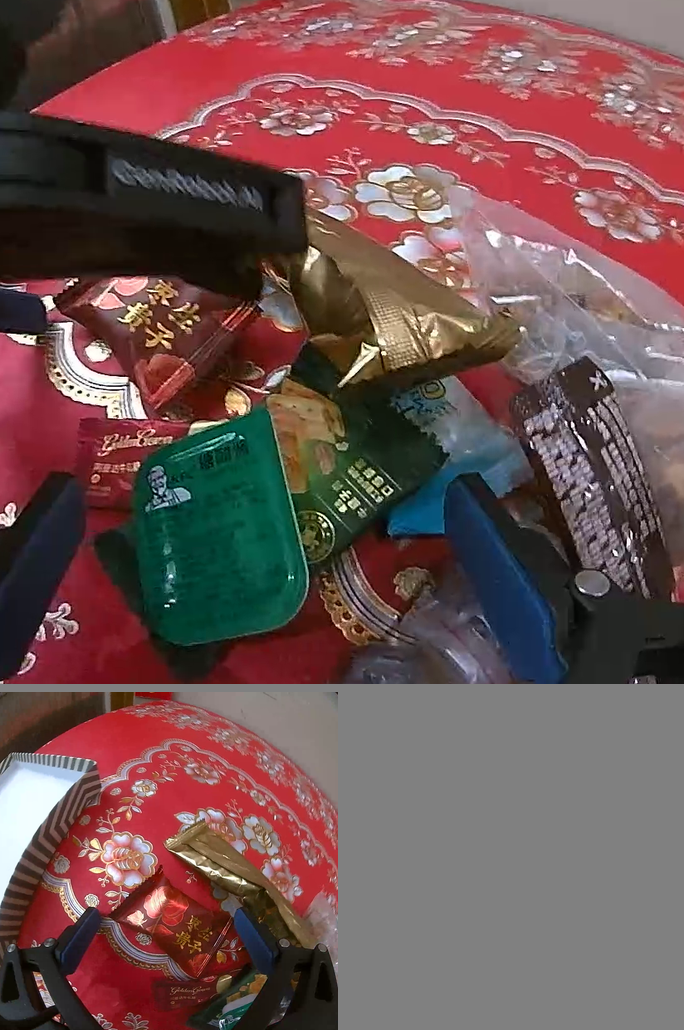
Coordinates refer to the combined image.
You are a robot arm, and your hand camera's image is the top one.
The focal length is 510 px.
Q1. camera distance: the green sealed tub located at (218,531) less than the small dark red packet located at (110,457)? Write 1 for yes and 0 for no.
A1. 1

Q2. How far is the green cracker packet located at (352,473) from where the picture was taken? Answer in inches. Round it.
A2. About 5 inches.

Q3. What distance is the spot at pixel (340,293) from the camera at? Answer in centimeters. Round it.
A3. About 12 centimeters.

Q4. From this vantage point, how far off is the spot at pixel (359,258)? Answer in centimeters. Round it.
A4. About 13 centimeters.

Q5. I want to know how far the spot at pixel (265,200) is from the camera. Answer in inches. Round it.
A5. About 4 inches.

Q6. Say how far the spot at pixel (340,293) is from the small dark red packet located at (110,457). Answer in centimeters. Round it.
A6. About 10 centimeters.

